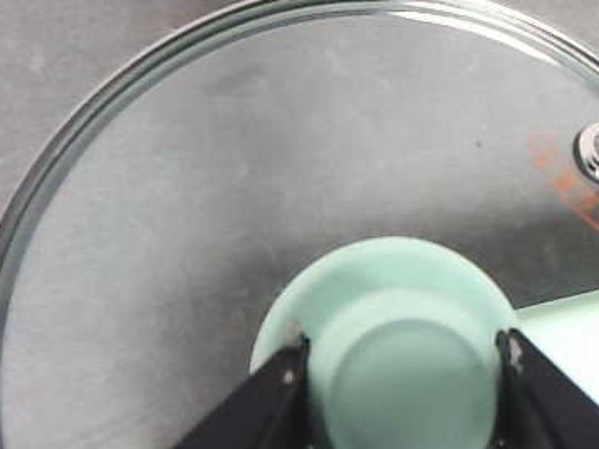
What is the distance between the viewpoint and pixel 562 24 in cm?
39.1

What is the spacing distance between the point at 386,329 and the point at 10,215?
0.282ft

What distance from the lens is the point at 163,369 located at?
1.228ft

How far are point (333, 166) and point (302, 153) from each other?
0.02 m

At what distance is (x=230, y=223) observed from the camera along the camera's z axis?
382 mm

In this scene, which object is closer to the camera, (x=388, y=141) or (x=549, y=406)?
(x=549, y=406)

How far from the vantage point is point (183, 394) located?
37.2 cm

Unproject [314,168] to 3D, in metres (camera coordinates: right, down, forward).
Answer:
(0.007, -0.028, 0.384)

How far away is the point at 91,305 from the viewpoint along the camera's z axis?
1.242 ft

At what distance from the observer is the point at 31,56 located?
39.3 cm

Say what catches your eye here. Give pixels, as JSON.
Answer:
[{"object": "glass lid", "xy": [359, 190]}]

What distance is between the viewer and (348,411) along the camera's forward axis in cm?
10.7

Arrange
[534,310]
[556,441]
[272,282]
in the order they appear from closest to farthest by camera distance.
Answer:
[556,441], [534,310], [272,282]

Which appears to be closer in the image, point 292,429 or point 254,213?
point 292,429

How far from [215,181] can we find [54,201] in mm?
224

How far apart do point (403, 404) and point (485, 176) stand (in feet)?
0.95

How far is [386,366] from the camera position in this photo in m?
0.11

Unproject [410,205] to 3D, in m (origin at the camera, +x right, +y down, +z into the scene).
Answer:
(0.056, -0.010, 0.381)
